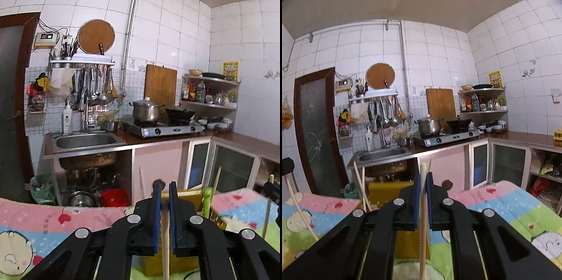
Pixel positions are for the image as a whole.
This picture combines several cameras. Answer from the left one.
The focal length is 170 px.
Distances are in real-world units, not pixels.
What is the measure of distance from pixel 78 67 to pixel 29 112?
550mm

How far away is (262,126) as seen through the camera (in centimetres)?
157.6

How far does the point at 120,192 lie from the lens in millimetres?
1399

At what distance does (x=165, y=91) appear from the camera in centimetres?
186.1

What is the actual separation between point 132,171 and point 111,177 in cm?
38.0

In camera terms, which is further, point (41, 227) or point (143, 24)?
point (143, 24)

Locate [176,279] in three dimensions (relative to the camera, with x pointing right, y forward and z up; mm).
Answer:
(61, 242, -280)

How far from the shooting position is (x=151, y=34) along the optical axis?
1.598 m

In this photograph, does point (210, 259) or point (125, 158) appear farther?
point (125, 158)

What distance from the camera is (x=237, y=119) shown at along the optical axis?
1870mm

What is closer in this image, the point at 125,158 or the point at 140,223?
the point at 140,223

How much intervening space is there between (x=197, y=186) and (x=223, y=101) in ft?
3.514

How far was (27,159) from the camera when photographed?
129.4cm

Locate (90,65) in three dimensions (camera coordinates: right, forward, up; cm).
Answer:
(-46.1, 133.3, 65.6)

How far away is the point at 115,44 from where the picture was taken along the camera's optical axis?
1444mm

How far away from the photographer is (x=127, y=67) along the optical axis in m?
1.579

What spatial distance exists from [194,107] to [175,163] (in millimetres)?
971
